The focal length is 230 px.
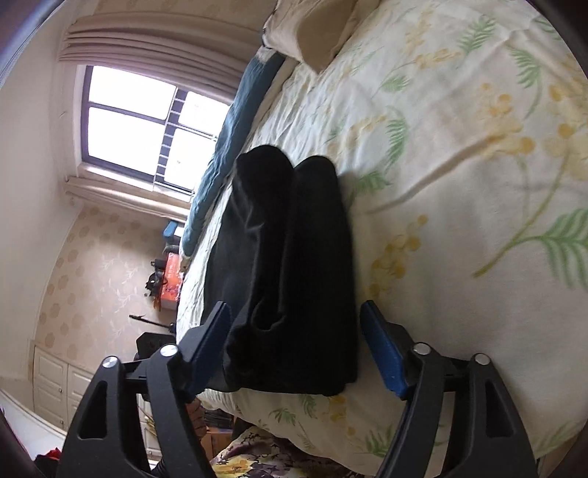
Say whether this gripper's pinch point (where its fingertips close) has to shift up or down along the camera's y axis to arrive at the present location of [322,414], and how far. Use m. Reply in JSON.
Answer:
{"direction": "down", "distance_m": 0.086}

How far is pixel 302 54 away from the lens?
0.330 m

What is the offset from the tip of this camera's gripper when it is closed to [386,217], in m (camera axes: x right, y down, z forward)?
(0.053, -0.054, 0.000)

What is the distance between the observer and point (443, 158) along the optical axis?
0.098 meters

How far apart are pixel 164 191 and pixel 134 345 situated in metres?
1.765

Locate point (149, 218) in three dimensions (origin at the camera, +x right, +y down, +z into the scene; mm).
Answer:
(-1869, -356, 2423)

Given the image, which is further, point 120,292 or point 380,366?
point 120,292

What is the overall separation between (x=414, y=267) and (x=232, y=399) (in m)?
0.343

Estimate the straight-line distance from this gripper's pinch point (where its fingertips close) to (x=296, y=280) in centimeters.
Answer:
1.7

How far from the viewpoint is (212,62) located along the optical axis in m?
1.104

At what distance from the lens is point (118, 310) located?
1878 mm

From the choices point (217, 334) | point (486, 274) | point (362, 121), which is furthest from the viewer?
point (362, 121)

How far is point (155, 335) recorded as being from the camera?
303 mm

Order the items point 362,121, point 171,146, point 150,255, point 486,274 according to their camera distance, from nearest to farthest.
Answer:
point 486,274 → point 362,121 → point 171,146 → point 150,255

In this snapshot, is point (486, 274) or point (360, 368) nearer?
point (486, 274)

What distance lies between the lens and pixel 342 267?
5.38 inches

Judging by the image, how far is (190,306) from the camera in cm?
92.2

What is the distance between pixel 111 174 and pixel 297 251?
2.827 metres

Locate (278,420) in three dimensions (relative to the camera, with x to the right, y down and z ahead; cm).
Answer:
(-1.8, 17.3, 17.7)

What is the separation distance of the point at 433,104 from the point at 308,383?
0.622 feet

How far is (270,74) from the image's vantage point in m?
0.613

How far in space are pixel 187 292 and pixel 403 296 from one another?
134.6cm

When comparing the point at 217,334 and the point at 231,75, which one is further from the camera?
the point at 231,75

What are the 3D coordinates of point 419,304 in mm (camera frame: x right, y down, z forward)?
(61, 29, 99)

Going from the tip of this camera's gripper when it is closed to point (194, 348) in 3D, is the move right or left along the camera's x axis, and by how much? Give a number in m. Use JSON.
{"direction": "left", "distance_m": 0.043}

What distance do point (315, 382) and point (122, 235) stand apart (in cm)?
313.9

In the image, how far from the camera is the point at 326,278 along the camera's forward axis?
0.431ft
